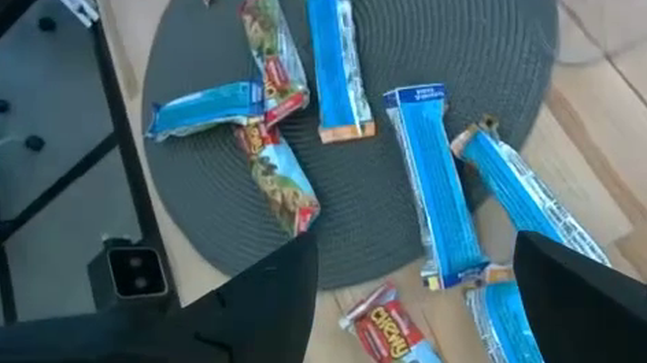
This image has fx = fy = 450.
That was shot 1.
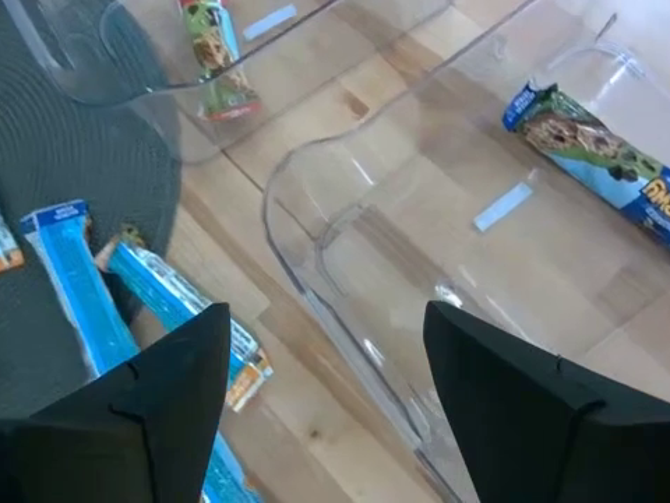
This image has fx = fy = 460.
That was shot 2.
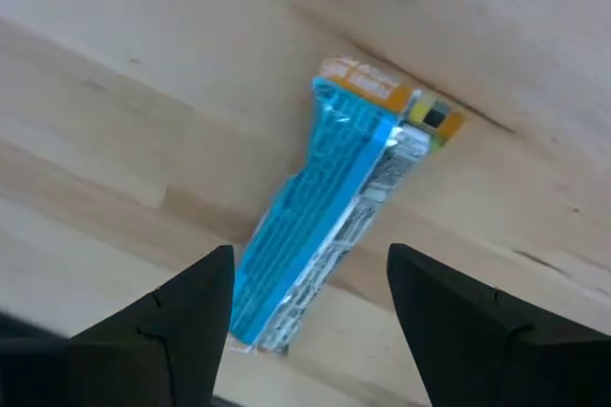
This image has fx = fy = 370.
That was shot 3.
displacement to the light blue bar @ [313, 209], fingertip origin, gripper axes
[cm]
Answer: 0.1 cm to the left, 0.7 cm up, 2.7 cm forward
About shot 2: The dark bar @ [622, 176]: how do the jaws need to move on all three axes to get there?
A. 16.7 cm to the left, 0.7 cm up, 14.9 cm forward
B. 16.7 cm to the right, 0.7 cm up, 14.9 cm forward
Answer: B
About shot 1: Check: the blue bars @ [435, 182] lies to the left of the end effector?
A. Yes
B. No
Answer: B
